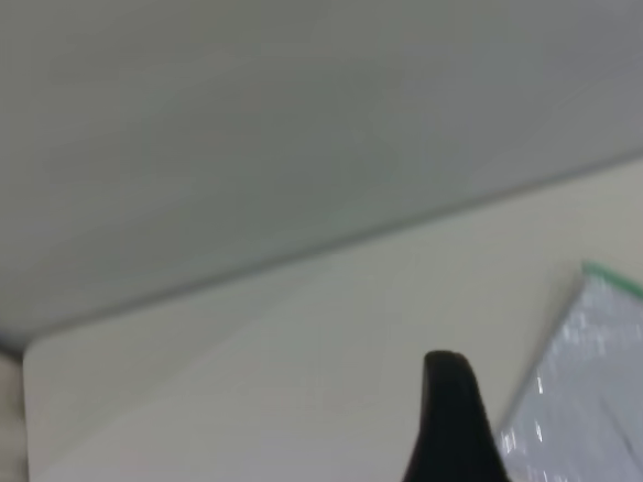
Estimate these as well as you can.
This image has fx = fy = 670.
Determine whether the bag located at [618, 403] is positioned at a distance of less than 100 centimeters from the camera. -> yes
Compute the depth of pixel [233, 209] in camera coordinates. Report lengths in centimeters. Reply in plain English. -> The camera sees pixel [233, 209] at a depth of 66.3 centimeters.
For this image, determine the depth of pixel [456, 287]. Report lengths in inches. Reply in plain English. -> The camera sees pixel [456, 287] at a depth of 29.4 inches.
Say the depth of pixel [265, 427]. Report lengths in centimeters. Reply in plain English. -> Looking through the camera, pixel [265, 427] is about 70.9 centimeters away.
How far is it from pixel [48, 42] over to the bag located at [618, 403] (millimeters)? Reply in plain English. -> Taking depth into account, pixel [48, 42] and the bag located at [618, 403] are 594 millimeters apart.
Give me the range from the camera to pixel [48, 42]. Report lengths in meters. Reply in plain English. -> Measured from the camera, pixel [48, 42] is 0.424 meters away.
